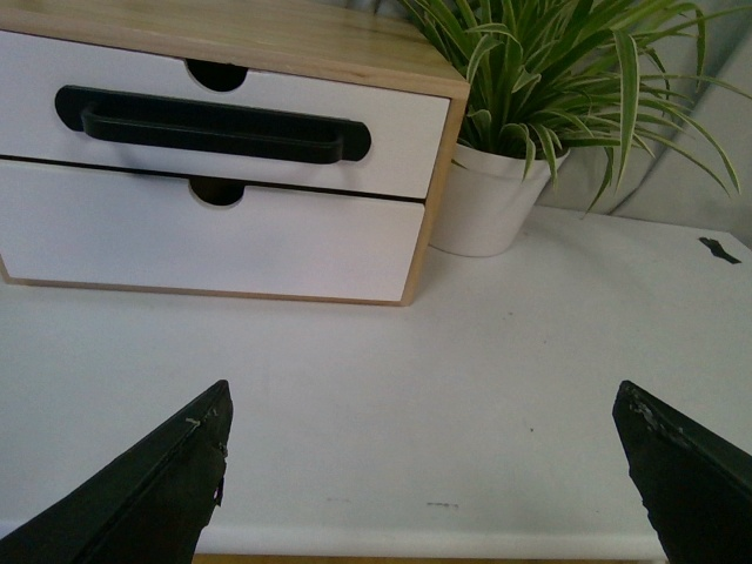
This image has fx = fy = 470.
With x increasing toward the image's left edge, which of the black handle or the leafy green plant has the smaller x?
the leafy green plant
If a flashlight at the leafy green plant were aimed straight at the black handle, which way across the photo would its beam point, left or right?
left
